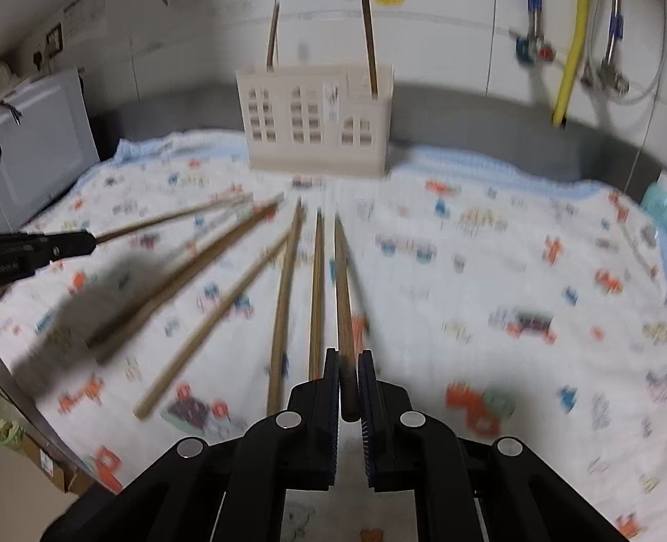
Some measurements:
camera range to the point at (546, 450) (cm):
13.6
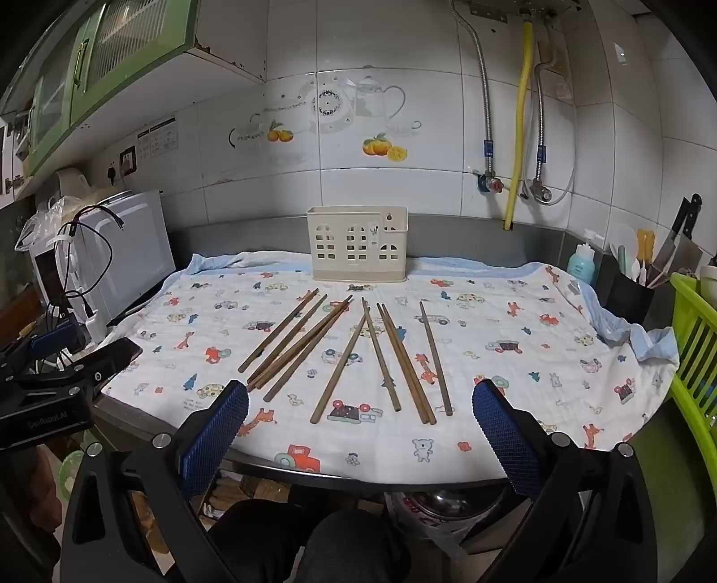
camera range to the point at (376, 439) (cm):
25.1
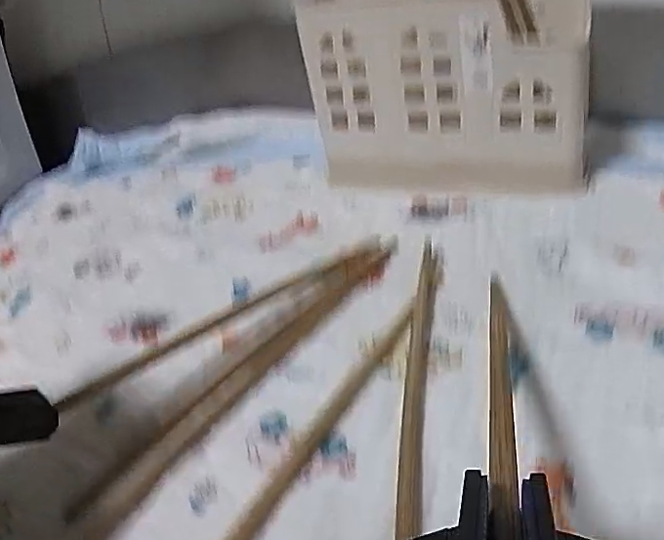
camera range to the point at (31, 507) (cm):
25.4
